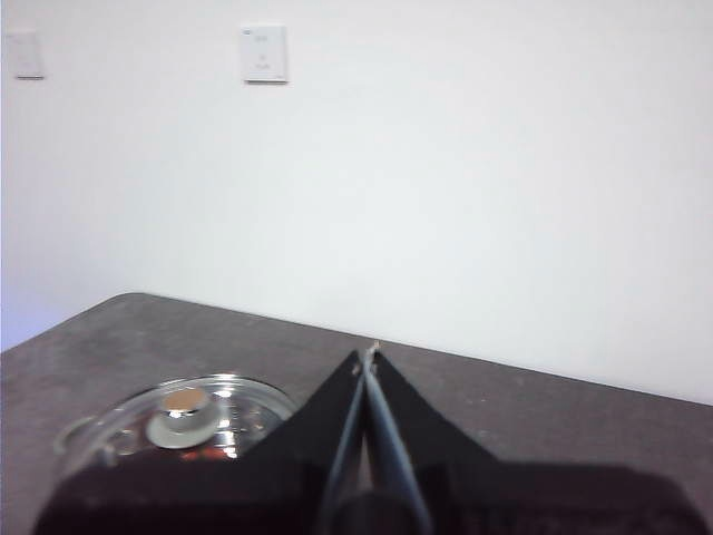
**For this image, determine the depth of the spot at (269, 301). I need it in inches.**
Roughly 41.0 in from the viewpoint.

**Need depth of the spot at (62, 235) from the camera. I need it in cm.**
118.1 cm or so.

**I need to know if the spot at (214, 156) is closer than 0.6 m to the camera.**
nope

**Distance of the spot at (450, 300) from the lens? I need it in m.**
Depth: 0.893 m.

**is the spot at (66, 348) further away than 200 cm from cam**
nope

